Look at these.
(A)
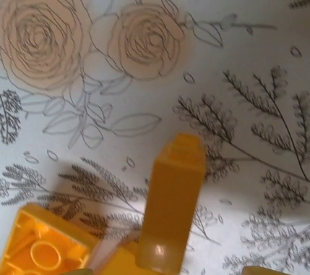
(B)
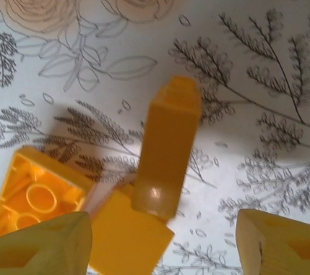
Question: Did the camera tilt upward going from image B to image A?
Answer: yes

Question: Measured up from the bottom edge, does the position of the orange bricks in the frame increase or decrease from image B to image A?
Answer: decrease

